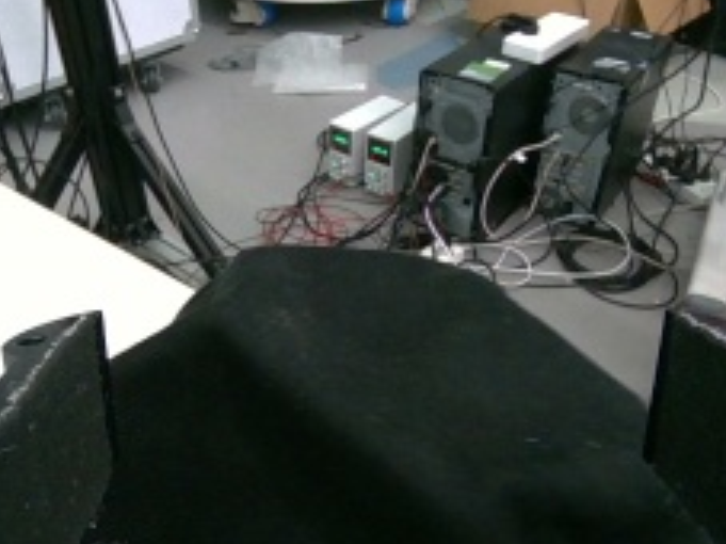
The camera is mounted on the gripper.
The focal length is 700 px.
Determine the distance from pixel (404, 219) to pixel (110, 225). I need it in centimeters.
63 cm

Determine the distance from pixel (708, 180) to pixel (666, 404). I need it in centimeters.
171 cm

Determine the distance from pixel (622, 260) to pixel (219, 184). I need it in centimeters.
95 cm

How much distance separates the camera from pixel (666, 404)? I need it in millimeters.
107 mm

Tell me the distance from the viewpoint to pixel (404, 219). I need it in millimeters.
1534 mm

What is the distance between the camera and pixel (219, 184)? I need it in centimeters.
173 cm

